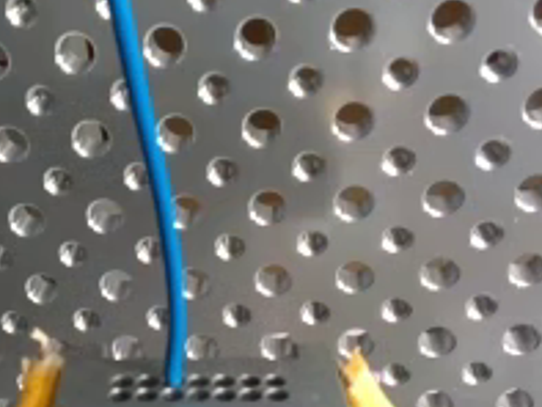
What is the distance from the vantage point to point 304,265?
0.675 feet

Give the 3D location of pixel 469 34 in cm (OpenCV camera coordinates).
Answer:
(4.1, -3.5, 18.2)

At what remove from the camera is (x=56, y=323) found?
215 mm

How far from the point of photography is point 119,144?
7.59 inches

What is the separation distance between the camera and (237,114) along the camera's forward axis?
0.189 meters

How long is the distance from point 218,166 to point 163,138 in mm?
15

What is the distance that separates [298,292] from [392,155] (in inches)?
1.63

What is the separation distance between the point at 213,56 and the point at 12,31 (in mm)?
45

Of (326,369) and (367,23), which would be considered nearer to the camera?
(326,369)

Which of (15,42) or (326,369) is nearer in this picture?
(326,369)

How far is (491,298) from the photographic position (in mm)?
209

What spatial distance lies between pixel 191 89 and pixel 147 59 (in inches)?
0.46

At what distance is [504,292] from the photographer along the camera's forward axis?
20.8cm

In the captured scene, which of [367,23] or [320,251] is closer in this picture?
[367,23]

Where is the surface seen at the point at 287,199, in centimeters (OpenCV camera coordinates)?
(0.4, -0.1, 19.8)

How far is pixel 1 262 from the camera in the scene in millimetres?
210

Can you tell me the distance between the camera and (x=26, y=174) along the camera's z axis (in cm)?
19.6

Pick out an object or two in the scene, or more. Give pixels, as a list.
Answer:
- blue cable (152, 155)
